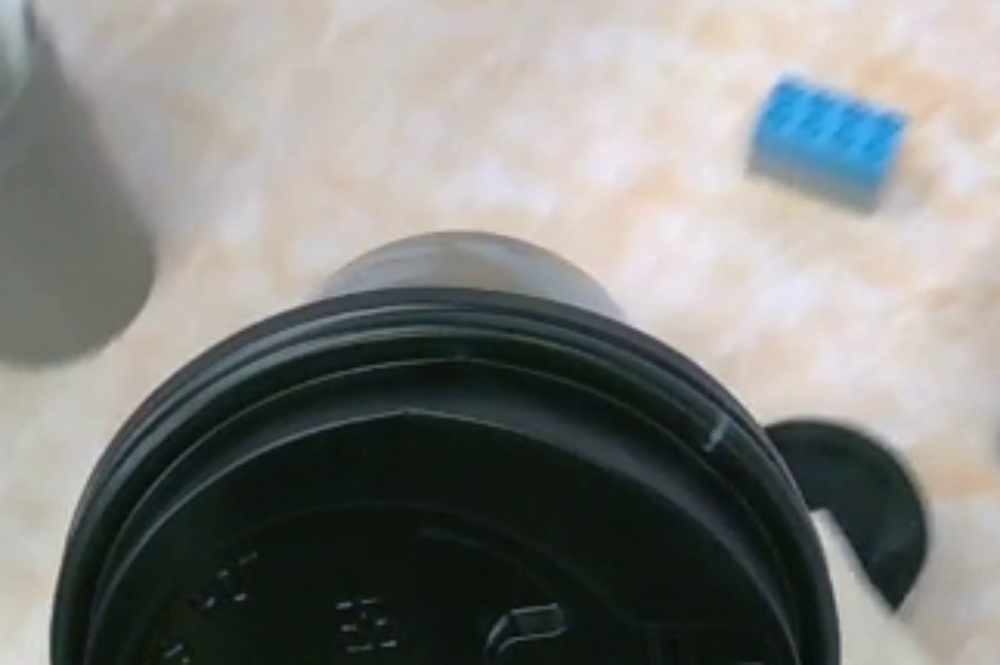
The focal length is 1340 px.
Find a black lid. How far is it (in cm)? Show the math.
Location: (450, 626)
Opposite edges: (57, 651), (834, 651)
Apparent span = 834 - 57 = 777 px
Physical span ≈ 8.1 cm
Depth = focal length · physical span / apparent span = 1340 · 8.1 / 777 = 14.0 cm
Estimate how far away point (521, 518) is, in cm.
13.1
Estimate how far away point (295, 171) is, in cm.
68.1
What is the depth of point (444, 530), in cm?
13.2
